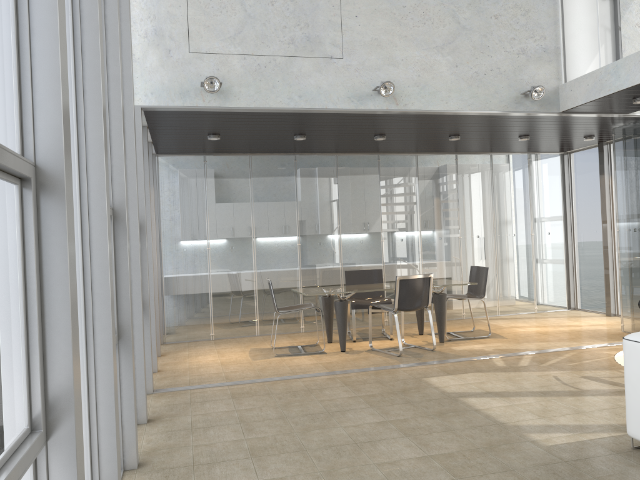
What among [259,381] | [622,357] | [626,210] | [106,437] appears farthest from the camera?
[626,210]

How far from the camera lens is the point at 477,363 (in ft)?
19.1

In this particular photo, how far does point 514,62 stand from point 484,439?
4.27 meters

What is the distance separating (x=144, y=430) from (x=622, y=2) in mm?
6848

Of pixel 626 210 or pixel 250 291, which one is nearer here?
pixel 626 210

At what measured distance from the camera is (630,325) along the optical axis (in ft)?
23.3

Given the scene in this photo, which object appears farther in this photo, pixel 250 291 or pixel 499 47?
pixel 250 291

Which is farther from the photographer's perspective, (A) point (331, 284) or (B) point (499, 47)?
(A) point (331, 284)

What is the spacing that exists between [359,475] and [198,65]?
13.0 feet

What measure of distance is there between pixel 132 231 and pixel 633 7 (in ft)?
20.4

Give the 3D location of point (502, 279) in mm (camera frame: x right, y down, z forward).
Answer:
(3018, 657, 9182)

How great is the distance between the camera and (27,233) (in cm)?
158

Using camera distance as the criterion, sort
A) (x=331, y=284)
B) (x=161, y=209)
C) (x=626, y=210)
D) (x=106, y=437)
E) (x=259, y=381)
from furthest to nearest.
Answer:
1. (x=331, y=284)
2. (x=161, y=209)
3. (x=626, y=210)
4. (x=259, y=381)
5. (x=106, y=437)

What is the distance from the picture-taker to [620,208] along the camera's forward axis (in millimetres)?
7196

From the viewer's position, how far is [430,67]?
591 cm

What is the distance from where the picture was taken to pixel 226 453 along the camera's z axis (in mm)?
3601

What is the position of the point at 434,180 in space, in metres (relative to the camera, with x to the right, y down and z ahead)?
(1.84, -0.95, 8.90)

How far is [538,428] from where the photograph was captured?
12.5ft

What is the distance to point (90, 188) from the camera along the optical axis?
251 cm

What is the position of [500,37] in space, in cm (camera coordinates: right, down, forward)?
(200, -223, 612)

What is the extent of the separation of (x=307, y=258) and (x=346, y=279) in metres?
0.76

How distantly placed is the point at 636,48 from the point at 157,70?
5.47 meters

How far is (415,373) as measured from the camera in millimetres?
5514
